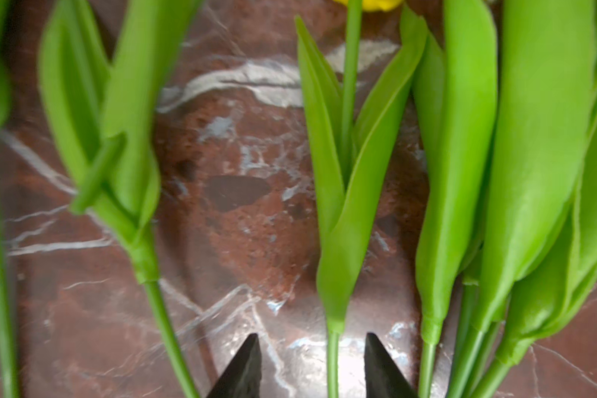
If you scanned the image starting at its left edge, which would you reach last, the green stem @ (x=178, y=362) or the yellow tulip @ (x=379, y=2)?
Answer:
the yellow tulip
From the camera's view, the space between the green stem @ (x=178, y=362) and the yellow tulip @ (x=379, y=2) lies on which side of the green stem @ (x=178, y=362), left or right?
Answer:
right
